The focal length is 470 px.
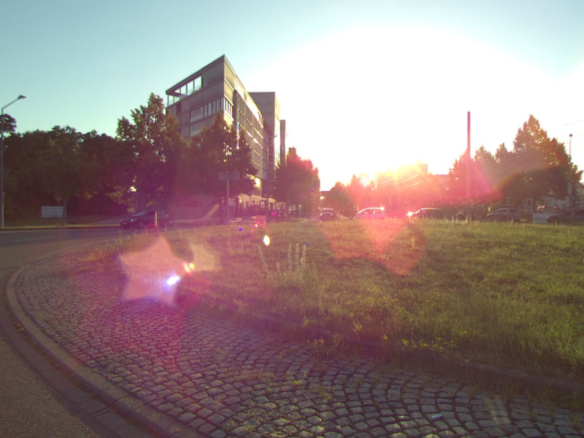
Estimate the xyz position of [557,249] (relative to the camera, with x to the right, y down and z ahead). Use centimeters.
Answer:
(629, 70, 1129)

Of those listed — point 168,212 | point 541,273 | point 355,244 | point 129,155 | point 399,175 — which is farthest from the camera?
point 168,212

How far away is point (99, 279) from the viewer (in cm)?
894

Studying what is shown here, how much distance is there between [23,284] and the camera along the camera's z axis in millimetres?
8695

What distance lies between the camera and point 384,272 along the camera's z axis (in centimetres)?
835

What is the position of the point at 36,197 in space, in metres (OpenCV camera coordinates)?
(-42.28, -3.39, 77.31)

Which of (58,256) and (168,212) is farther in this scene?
(168,212)

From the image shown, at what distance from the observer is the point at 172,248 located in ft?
45.0

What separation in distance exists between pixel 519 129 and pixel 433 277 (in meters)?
71.4

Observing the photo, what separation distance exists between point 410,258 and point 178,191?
132 feet

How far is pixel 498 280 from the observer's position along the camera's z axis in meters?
7.22

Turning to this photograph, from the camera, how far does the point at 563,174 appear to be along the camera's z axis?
6403 centimetres

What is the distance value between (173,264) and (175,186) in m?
39.4

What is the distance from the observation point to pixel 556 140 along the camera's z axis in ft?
219

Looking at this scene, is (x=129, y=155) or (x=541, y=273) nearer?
(x=541, y=273)

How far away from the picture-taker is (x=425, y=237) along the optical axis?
48.5ft

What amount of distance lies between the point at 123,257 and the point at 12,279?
243 cm

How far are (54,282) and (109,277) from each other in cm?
96

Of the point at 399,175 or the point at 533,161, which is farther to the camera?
the point at 533,161

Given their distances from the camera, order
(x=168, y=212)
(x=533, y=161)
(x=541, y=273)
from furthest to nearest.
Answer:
(x=168, y=212)
(x=533, y=161)
(x=541, y=273)

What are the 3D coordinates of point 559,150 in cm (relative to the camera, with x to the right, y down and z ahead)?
(3721, -932, 6557)

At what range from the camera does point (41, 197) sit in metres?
73.2

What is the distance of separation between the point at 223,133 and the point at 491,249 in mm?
46058
